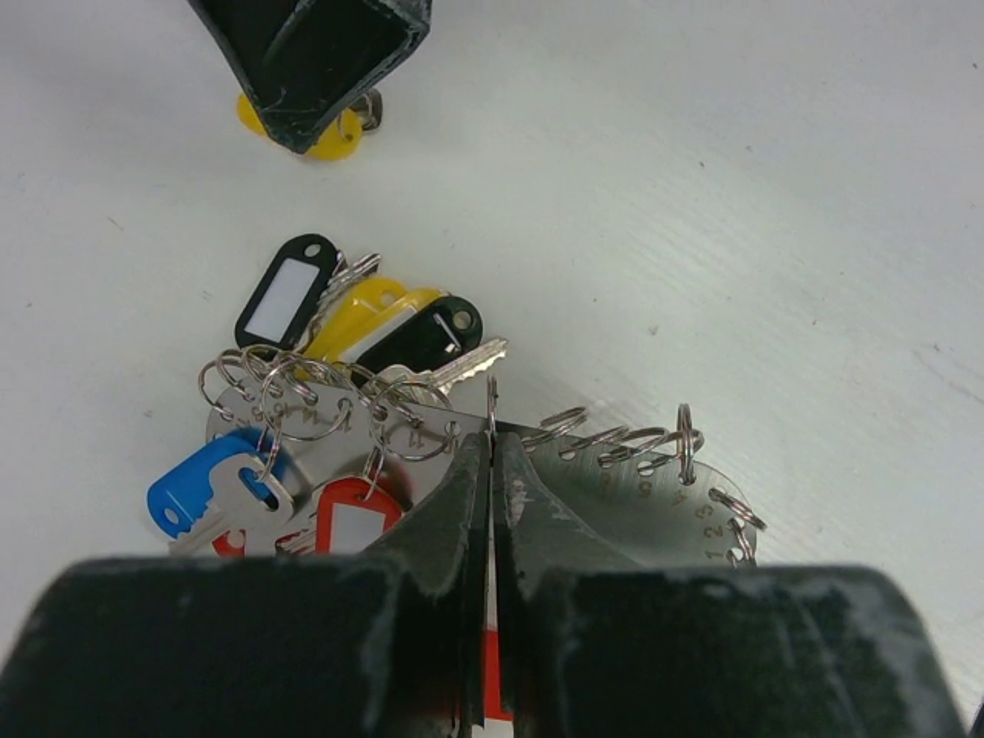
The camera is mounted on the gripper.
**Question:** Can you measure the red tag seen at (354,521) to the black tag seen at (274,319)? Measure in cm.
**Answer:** It comes to 8.1 centimeters.

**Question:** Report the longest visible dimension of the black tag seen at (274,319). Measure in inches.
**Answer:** Roughly 1.7 inches at its longest.

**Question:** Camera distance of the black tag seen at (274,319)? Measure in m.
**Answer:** About 0.203 meters.

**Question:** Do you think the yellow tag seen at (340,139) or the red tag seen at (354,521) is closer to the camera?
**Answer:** The red tag, it seems.

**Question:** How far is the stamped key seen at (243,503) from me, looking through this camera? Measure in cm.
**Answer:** Its depth is about 16.7 centimeters.

